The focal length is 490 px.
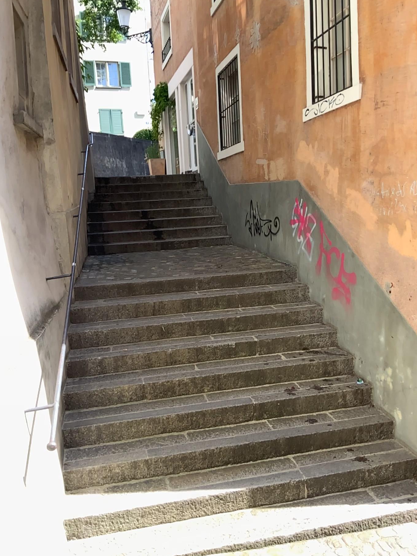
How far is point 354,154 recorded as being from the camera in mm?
4257

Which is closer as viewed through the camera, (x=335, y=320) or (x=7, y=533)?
(x=7, y=533)

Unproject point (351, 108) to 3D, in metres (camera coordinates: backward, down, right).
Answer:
(-4.24, -1.47, 1.24)

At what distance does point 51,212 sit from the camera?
195 inches

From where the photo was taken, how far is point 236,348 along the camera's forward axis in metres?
4.62

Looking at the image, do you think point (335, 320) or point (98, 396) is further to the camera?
point (335, 320)

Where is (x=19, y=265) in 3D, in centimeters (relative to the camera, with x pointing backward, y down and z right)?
(-335, -9, -129)

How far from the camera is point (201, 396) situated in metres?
4.13

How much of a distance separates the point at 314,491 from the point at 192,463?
90cm

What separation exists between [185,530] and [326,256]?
9.31ft

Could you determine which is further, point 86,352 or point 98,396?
point 86,352

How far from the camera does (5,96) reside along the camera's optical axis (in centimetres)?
357

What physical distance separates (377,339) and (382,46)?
7.57ft

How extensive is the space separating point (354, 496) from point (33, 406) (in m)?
2.31

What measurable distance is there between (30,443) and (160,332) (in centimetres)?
211

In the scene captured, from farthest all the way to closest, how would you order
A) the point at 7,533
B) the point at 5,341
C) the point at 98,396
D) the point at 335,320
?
the point at 335,320 → the point at 98,396 → the point at 5,341 → the point at 7,533

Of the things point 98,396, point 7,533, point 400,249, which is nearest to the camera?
point 7,533

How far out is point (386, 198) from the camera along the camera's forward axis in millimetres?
3846

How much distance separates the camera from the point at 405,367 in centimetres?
380

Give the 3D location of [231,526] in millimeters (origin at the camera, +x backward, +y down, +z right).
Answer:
(-3240, 1623, 153)

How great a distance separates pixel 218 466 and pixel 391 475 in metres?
1.30

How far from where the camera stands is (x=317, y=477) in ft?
11.5

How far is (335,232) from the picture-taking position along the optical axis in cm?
466
